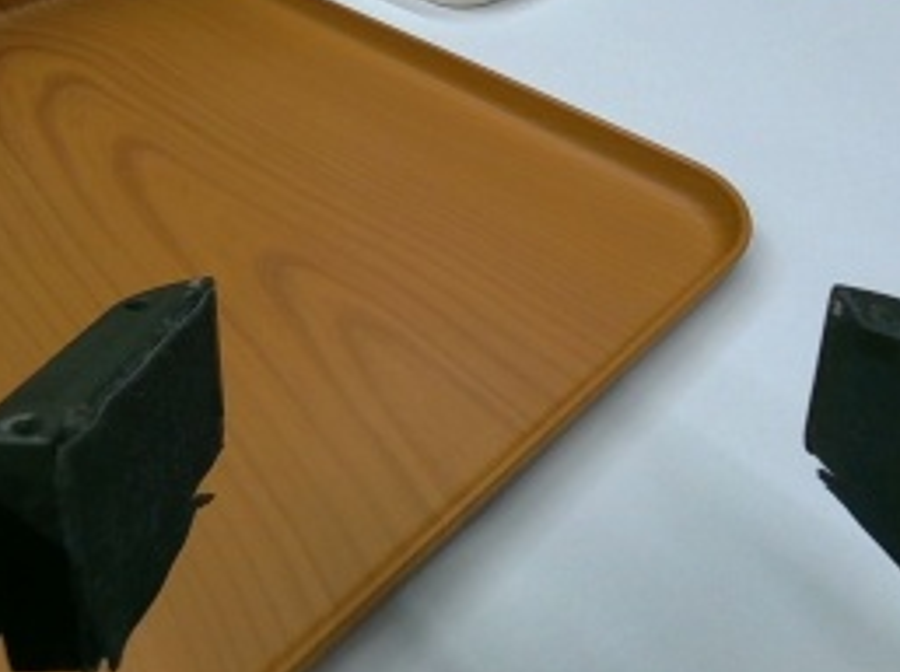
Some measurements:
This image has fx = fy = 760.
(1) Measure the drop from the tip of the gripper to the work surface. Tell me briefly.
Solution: I'd estimate 9.1cm.
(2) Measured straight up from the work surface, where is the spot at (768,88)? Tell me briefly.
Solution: Its height is 0.0cm.
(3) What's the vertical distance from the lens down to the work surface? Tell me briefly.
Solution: It's 17.4cm up.
